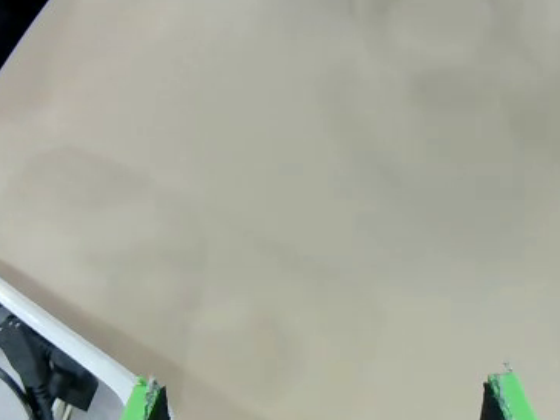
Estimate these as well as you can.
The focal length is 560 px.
1. Tell me the distance between pixel column 376, row 30 and pixel column 236, row 185. Answer in cm. Answer in JSON.
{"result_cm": 18.4}
2. Seen from the camera, which is farther off, pixel column 397, row 390 or pixel column 454, row 106? Answer in JSON.
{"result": "pixel column 454, row 106"}
3. For the log: distance between pixel column 454, row 106 and pixel column 434, row 262 in cm? Answer in JSON.
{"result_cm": 13.2}
4. How do pixel column 434, row 262 and pixel column 376, row 30 compare, which is closer to the camera? Answer in JSON.
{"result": "pixel column 434, row 262"}
5. Quick one: depth of pixel column 276, row 320 in cm? Answer in JSON.
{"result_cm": 40.5}
6. Depth reading at pixel column 183, row 268 in cm? Answer in JSON.
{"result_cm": 42.6}
7. Depth reading at pixel column 236, row 185 in cm? Answer in JSON.
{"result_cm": 44.1}
